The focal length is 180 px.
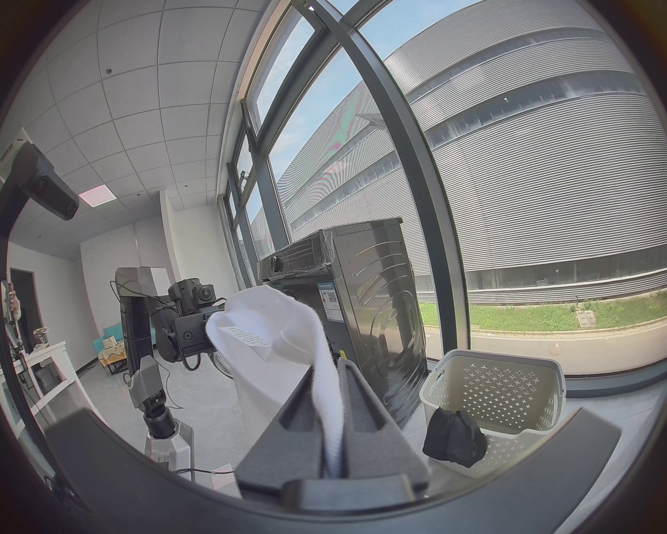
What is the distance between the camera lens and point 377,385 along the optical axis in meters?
0.49

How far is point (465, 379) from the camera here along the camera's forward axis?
497 mm

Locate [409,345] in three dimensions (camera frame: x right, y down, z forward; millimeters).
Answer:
(291, 300, 619)

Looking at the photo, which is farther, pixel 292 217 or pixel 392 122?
pixel 292 217

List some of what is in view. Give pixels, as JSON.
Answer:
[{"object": "laundry basket", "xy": [500, 390]}]

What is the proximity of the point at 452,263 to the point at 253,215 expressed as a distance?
2967 mm

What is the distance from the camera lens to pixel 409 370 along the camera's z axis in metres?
0.62

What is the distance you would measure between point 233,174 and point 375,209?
11.048 ft

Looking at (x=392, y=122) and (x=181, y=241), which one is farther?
(x=181, y=241)

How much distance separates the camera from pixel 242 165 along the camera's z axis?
2.62 metres

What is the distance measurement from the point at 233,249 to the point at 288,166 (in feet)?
11.88

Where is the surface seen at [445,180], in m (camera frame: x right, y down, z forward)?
(0.474, -0.358, 0.635)

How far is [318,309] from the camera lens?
0.53 meters

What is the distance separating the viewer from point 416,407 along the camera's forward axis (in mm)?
663

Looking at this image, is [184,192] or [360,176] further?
[184,192]

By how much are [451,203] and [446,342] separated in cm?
57.7

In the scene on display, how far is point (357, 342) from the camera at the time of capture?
0.46m

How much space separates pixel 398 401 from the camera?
563 mm
